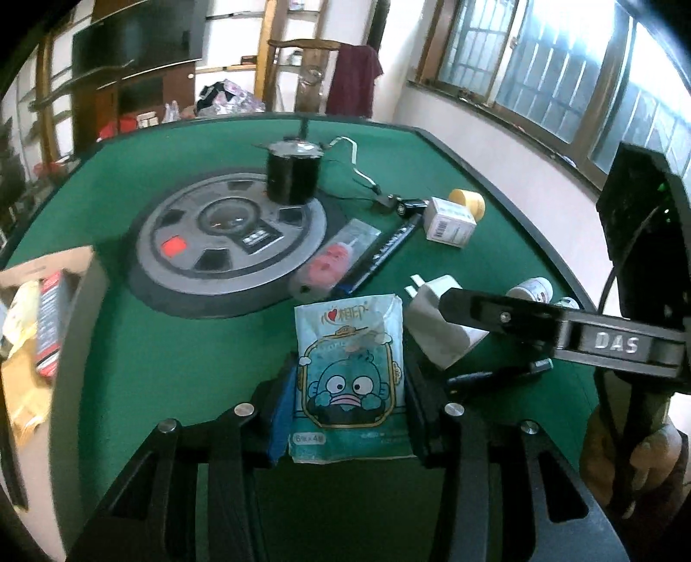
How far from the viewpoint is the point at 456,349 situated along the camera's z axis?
14.7cm

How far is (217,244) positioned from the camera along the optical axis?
0.667 ft

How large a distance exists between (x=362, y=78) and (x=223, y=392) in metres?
1.183

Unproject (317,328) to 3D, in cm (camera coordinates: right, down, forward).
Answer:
(-1.3, 1.5, 11.7)

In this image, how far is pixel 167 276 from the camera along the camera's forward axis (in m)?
0.173

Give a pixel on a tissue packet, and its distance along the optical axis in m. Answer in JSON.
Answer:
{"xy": [350, 372], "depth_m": 0.102}

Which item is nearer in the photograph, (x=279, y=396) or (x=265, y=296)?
(x=279, y=396)

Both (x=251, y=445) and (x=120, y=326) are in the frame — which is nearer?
(x=251, y=445)

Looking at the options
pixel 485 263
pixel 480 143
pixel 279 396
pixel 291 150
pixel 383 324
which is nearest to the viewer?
pixel 279 396

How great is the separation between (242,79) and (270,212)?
6.372ft

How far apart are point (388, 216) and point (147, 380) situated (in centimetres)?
26.4

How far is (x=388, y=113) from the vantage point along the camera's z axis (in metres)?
1.615

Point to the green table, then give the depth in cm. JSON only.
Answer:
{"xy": [182, 346], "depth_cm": 14.4}

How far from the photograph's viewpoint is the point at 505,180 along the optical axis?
1009 millimetres

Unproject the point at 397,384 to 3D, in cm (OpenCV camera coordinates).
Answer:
(1.9, 3.5, 9.7)

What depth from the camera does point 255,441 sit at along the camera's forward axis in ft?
0.220

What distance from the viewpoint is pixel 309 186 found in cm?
25.0

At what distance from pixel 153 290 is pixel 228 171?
0.643ft

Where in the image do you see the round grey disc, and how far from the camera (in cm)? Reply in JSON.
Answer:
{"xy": [229, 242], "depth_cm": 20.8}

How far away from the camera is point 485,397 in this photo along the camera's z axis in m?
0.158

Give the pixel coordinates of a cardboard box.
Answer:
[39, 303]
